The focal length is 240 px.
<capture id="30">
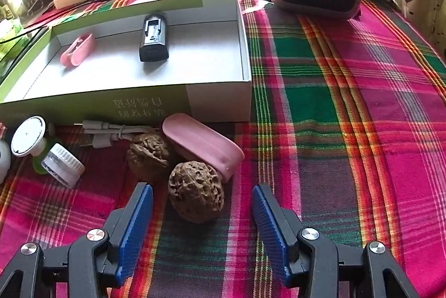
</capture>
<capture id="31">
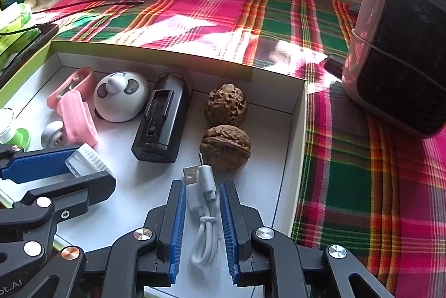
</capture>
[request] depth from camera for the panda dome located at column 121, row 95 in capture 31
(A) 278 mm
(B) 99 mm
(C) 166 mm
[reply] C
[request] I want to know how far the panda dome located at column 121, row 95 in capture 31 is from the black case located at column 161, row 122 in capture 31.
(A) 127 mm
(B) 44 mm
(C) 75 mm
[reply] B
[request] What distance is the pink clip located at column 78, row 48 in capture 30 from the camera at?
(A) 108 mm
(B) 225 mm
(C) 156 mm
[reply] B
